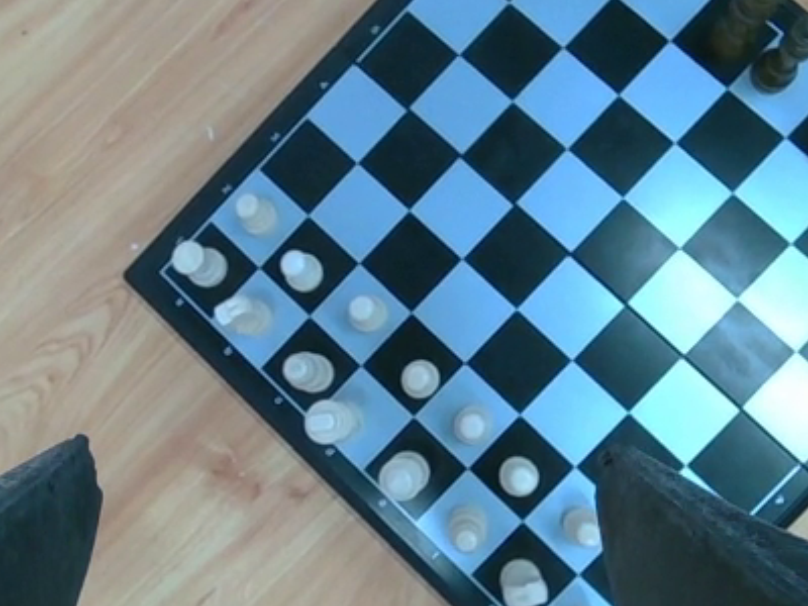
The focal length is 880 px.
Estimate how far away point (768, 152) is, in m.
0.362
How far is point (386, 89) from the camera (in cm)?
38.6
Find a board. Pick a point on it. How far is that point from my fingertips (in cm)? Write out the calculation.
Where the fingertips would meet: at (346, 462), depth ≈ 14.9 cm
Board: at (681, 291), depth ≈ 36.4 cm
Ahead = object depth − fingertip depth = 36.4 − 14.9 = 21.5 cm
Right of the fingertips ≈ 13.8 cm
Down from the fingertips ≈ -4.6 cm
Distance = √(ahead² + right² + down²) = √(21.5² + 13.8² + (-4.6)²) = 26.0 cm
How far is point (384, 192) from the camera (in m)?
0.383
